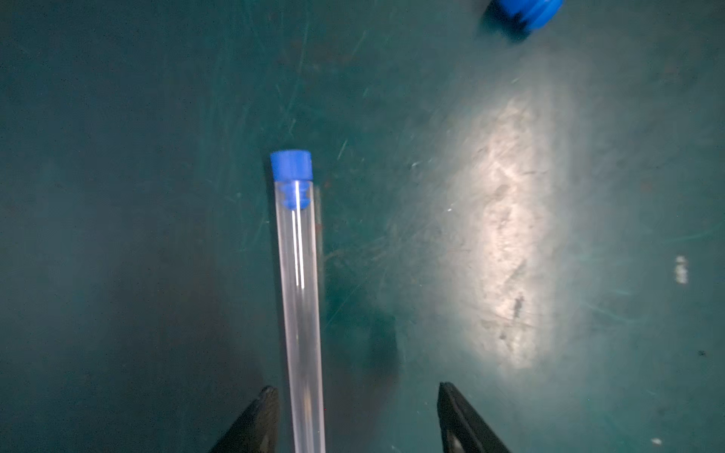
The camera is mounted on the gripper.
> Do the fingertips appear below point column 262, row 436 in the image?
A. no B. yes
A.
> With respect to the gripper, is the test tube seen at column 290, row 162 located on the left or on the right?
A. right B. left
B.
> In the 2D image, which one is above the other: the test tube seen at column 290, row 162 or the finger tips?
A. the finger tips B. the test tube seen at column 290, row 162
B.
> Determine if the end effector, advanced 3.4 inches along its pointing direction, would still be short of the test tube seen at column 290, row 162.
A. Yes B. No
B.
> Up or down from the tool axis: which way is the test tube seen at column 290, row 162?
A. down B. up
B.
